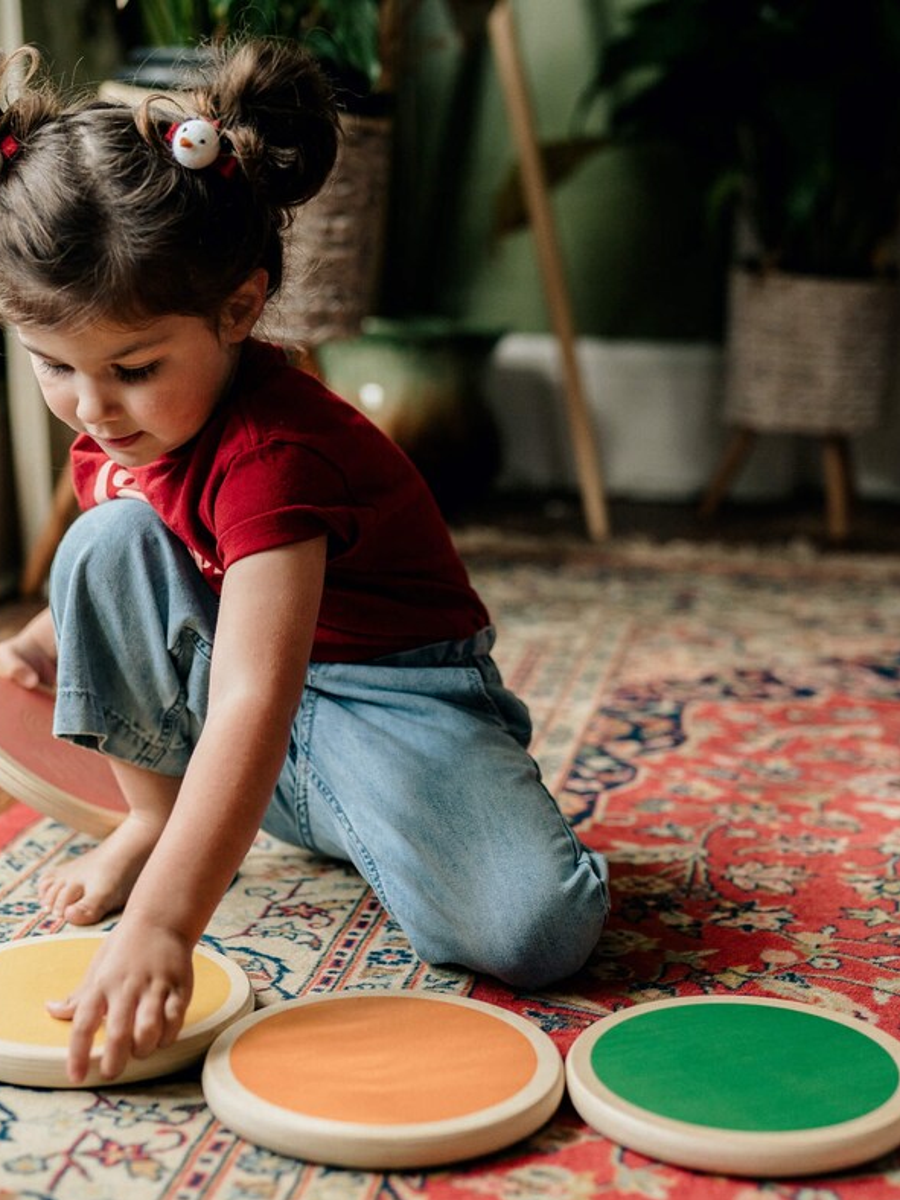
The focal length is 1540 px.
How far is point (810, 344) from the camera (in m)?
2.584
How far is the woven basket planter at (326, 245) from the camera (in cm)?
218.9
